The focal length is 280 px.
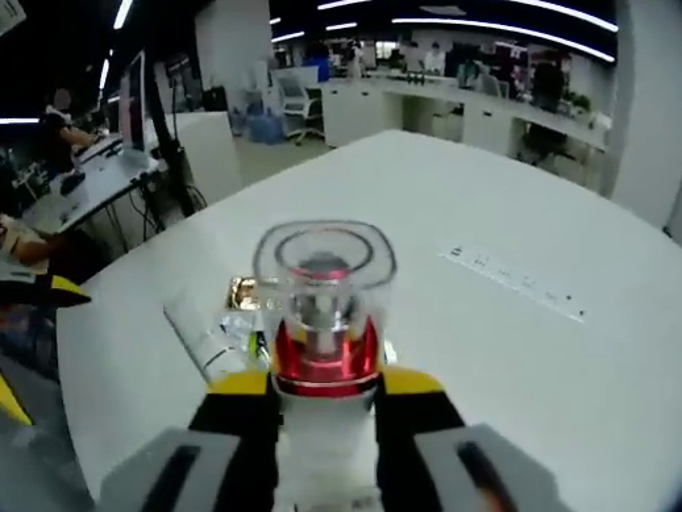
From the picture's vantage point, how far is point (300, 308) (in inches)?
3.29

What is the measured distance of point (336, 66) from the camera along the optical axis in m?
4.29

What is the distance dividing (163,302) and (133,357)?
0.10 m

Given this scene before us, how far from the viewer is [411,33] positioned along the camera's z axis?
13.104ft

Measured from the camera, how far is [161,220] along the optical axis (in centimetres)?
151.4

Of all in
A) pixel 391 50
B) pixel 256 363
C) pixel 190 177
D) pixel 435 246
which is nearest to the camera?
pixel 256 363

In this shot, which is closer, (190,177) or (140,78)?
(140,78)

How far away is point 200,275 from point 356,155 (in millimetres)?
544

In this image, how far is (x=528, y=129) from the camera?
2254mm

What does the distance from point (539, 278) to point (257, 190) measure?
23.38 inches

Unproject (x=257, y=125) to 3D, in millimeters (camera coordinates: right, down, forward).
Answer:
(-1093, -1716, 3229)

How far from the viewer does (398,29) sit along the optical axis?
397.7 cm

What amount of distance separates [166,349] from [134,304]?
0.403 ft

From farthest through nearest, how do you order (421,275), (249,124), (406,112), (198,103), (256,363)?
(198,103), (249,124), (406,112), (421,275), (256,363)

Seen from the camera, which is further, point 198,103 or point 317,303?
point 198,103

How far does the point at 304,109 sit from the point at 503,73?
9.970ft

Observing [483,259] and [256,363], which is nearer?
[256,363]

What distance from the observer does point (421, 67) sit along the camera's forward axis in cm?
444.2

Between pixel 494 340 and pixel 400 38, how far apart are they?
231.23 inches

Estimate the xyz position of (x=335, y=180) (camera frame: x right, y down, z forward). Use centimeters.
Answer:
(-1.3, -17.1, 61.5)

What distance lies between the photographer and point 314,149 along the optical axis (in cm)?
298.3

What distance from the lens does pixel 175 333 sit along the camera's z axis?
0.998 ft

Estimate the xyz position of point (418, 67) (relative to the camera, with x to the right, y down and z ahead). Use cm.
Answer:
(160.4, -376.6, 446.3)
